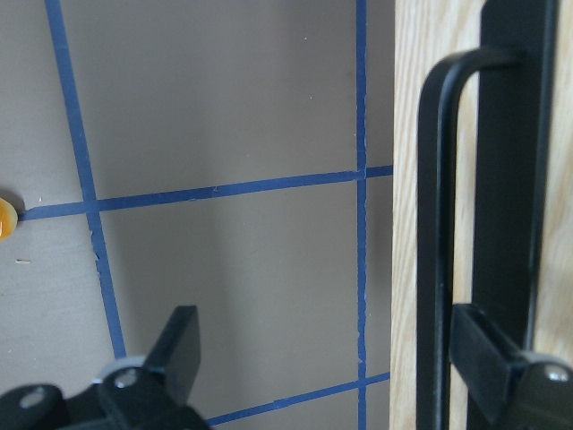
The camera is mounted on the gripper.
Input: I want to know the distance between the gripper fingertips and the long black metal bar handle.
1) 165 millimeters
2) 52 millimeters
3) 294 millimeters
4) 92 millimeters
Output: 4
